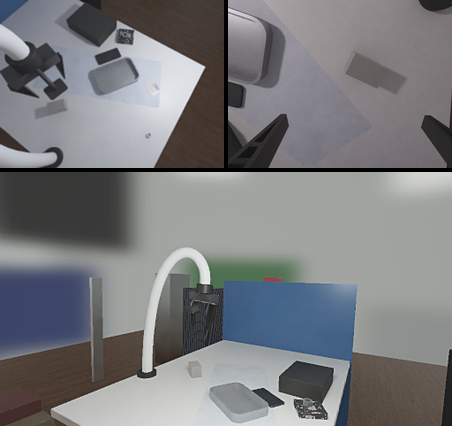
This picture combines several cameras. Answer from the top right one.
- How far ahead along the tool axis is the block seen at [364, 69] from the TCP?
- The block seen at [364, 69] is 18cm ahead.
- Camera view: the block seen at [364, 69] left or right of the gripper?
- Going by the photo, right.
